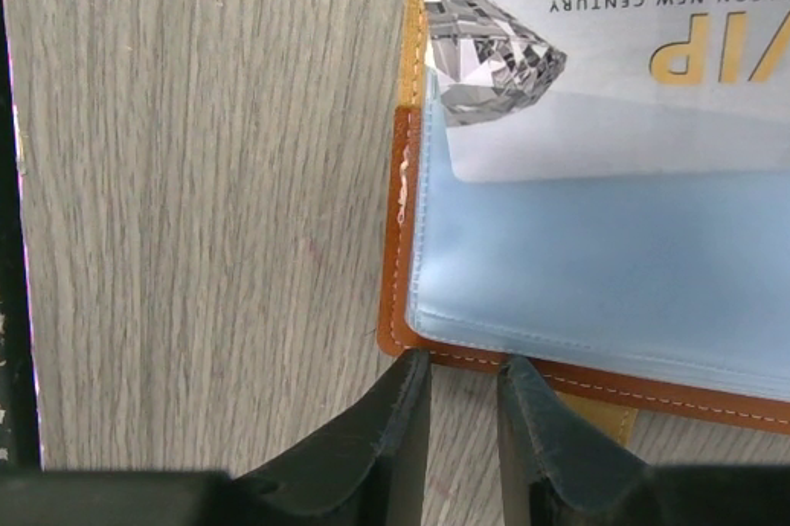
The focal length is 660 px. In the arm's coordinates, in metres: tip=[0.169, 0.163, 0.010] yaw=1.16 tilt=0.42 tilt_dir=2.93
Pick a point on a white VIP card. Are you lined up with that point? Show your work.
White VIP card: at (659, 80)
Where the gripper would land: (459, 363)
Offset right in the image ~ 0.035 m
Offset up in the image ~ 0.064 m
Image right, in the arm's axes = (cos(yaw), sin(yaw)) = (cos(1.16), sin(1.16)) = (0.399, 0.917)
Image up, in the arm's axes = (-sin(yaw), cos(yaw)) = (-0.917, 0.399)
Move = offset right * image right + offset up * image up = 0.035 * (0.399, 0.917) + 0.064 * (-0.917, 0.399) = (-0.045, 0.058) m
Goal = tip + move = (0.169, 0.163) + (-0.045, 0.058) = (0.124, 0.221) m
Length of the move = sqrt((-0.045)**2 + 0.058**2) = 0.073 m
Lined up (within 0.02 m)? 0.073 >= 0.02, so no
